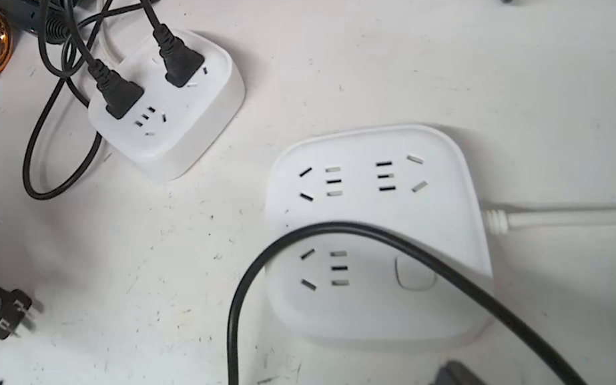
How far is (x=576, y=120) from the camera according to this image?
261 mm

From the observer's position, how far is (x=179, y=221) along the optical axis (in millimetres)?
283

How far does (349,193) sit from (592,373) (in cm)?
11.2

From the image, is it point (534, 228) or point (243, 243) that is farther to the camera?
point (243, 243)

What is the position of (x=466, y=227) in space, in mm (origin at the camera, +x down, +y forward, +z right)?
(12, 217, 65)

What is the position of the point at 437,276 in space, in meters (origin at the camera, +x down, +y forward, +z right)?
(0.031, 0.211, 0.051)

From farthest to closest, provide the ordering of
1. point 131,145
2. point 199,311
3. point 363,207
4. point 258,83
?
point 258,83 > point 131,145 > point 199,311 > point 363,207

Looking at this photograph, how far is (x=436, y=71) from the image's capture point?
0.290 meters

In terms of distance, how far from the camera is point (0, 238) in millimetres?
307

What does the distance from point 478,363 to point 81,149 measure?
11.32 inches

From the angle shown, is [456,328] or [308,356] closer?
[456,328]

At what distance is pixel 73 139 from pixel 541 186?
0.315m

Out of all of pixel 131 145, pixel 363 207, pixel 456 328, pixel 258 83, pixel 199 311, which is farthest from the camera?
pixel 258 83

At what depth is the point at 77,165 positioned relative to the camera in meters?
0.322

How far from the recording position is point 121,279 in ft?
0.896

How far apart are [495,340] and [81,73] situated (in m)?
0.354

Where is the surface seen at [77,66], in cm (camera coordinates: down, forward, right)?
(-10.3, 35.7, -20.4)

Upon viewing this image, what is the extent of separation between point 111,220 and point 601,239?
0.267 m

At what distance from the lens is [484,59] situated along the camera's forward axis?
0.942 feet

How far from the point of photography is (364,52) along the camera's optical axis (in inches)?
12.14

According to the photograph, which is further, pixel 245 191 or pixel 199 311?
pixel 245 191

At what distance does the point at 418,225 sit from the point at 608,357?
0.082 meters

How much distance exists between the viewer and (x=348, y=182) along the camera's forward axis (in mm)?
237
